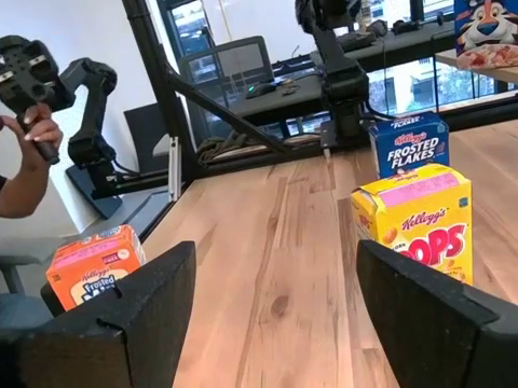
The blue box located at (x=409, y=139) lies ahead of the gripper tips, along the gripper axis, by 0.276 m.
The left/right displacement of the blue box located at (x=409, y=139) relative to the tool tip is 0.162 m to the right.
